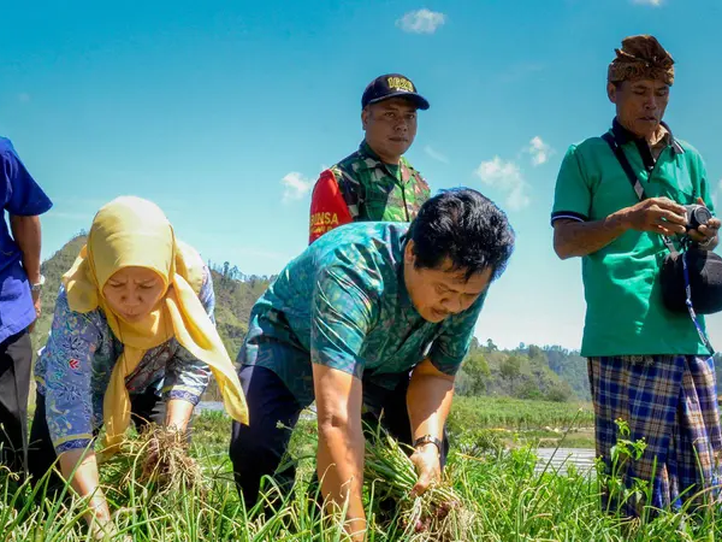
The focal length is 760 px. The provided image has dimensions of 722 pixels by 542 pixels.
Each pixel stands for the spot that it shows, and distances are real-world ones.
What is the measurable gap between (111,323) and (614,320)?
191 cm

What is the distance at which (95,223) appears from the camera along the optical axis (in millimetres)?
2472

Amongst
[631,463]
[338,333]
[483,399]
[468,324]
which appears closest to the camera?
[338,333]

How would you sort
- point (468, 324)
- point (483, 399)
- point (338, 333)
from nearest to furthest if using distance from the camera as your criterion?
point (338, 333)
point (468, 324)
point (483, 399)

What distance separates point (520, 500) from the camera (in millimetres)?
2377

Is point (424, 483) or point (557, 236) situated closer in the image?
point (424, 483)

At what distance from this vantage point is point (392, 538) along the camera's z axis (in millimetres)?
2275

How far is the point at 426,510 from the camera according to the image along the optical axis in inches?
91.3

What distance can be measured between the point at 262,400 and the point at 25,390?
1.15m

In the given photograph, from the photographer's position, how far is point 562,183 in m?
3.28

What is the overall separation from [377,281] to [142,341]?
899 mm

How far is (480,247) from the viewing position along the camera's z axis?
2098 millimetres

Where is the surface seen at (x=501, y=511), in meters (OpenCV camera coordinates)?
(0.45, 0.77, 2.46)

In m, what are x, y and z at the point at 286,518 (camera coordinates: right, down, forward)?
(-0.25, 0.82, 2.52)

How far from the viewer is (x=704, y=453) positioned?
297cm

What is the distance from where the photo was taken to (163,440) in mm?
2552

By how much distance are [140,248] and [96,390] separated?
708mm

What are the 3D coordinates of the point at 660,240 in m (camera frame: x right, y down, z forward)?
(1.22, -0.13, 3.19)

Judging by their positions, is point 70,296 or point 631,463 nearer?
point 70,296

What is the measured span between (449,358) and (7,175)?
1.90 m

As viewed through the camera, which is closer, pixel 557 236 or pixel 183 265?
pixel 183 265

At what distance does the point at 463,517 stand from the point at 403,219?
1717mm

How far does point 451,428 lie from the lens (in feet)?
22.1
